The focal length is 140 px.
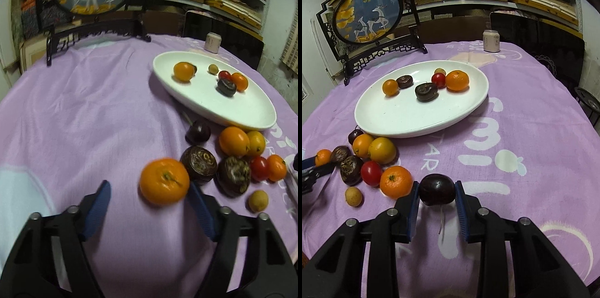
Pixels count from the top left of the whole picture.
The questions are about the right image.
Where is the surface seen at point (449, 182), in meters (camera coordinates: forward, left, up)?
(0.111, 0.001, -0.027)

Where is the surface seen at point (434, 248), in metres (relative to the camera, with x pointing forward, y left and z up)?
(0.114, 0.014, -0.099)

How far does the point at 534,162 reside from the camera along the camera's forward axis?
0.16 metres

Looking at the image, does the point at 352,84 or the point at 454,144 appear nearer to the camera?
the point at 454,144

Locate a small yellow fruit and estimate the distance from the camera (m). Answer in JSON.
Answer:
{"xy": [353, 197], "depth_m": 0.135}

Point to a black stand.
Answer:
(367, 23)

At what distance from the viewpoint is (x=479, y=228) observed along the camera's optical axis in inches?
2.65

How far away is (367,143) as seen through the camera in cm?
17.0

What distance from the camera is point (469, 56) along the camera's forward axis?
394mm

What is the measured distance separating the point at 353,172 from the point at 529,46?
2985mm

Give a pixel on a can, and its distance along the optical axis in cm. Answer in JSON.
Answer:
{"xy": [491, 41], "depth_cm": 39.7}

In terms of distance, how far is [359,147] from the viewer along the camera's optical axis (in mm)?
165

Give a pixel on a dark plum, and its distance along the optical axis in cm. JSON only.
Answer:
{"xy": [437, 189], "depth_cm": 10.6}

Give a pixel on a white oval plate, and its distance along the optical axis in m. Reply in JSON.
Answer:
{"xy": [385, 119], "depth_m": 0.229}

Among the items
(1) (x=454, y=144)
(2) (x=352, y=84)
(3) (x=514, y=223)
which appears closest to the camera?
(3) (x=514, y=223)

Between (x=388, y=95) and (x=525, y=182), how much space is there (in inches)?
11.75

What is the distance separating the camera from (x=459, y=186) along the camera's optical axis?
0.363 ft

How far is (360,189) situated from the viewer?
0.16 m

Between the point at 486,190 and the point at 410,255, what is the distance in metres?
0.11

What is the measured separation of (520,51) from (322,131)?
749 millimetres

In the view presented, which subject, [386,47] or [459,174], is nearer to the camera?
[459,174]

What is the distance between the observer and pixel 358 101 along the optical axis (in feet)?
0.77
